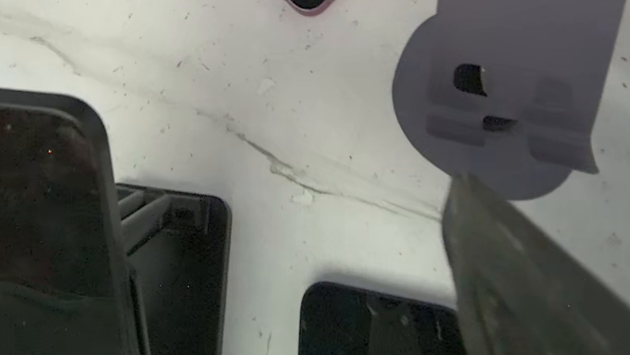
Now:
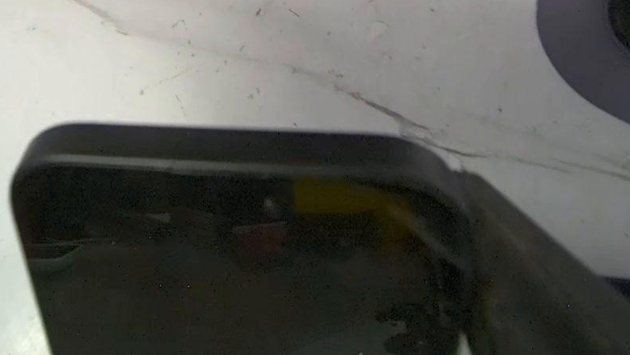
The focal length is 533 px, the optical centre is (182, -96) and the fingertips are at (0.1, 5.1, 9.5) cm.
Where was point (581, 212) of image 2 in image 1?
[400, 246]
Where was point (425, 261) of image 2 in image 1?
[89, 163]
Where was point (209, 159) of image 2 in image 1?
out of view
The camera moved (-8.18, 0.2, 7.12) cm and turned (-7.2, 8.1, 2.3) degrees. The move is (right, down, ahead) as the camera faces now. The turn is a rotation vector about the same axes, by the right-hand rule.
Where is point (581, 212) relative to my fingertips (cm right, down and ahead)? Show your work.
Match in image 1: (400, 246)
Lens distortion: small
Without the rotation = (400, 246) rotated by (7.2, -8.1, -2.3) degrees = (316, 139)
Shift in x = 316 - 581 = -265 px
Pixels from centre = 316 - 182 = 134 px
Depth = (focal length * move right - pixels from centre * move ahead) / shift = (533 * (-8.18) - 134 * 7.12) / (-265) = (-4359.94 - 954.08) / (-265) = -5314.02 / (-265) = 20.1 cm
Right of the camera ≈ 15.1 cm
Down from the camera ≈ 10.9 cm
From the fingertips = (right, down, depth) - fingertips = (15.1, 10.9, 20.1) - (0.1, 5.1, 9.5) = (15.0, 5.8, 10.6) cm
Would closing now pinch that exact spot? no
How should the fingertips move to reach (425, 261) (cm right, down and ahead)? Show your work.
Match in image 1: (89, 163)
Lens distortion: small
Without the rotation = (89, 163) rotated by (7.2, -8.1, -2.3) degrees = (25, 96)
Shift in x = 25 - 425 = -400 px
Pixels from centre = 25 - 182 = -157 px
Depth = (focal length * move right - pixels from centre * move ahead) / shift = (533 * (-8.18) - (-157) * 7.12) / (-400) = (-4359.94 - (-1117.84)) / (-400) = -3242.1 / (-400) = 8.1 cm
Right of the camera ≈ 3.7 cm
Down from the camera ≈ 5.1 cm
From the fingertips = (right, down, depth) - fingertips = (3.7, 5.1, 8.1) - (0.1, 5.1, 9.5) = (3.6, 0.0, -1.4) cm
Would closing now pinch that exact spot? maybe
